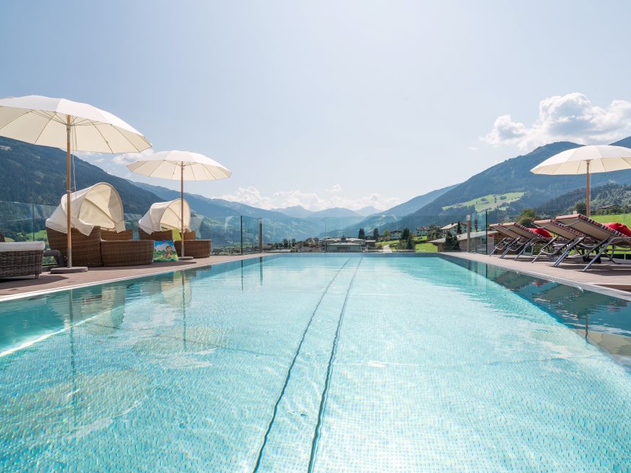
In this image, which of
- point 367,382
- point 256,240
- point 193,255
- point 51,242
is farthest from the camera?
point 256,240

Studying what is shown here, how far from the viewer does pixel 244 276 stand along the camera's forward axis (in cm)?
635

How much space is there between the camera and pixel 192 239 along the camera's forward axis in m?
11.2

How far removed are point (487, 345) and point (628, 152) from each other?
329 inches

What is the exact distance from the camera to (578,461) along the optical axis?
1.09 m

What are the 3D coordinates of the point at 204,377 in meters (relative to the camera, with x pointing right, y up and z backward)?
(-0.57, -0.73, -1.82)

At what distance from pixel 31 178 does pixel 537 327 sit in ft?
257

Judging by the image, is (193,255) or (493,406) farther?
(193,255)

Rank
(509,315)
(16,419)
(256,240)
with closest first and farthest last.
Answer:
(16,419) < (509,315) < (256,240)

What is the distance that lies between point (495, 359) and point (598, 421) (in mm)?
689

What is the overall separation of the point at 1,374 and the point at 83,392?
23.7 inches

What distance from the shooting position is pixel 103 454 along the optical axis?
1.17 meters

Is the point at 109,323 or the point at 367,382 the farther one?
the point at 109,323

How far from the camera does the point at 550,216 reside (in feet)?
38.1

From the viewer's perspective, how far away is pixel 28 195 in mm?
59034

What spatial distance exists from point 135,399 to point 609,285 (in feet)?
16.5

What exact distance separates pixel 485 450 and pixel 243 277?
17.3 feet

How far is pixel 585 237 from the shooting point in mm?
6413

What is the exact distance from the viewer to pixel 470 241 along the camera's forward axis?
483 inches

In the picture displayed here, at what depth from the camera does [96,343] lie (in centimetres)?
235

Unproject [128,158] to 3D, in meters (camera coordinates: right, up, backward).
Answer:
(-6.71, 2.81, -12.78)

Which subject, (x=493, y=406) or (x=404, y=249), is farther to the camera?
(x=404, y=249)

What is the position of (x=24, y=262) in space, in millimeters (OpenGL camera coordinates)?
(-4284, -392, -5290)
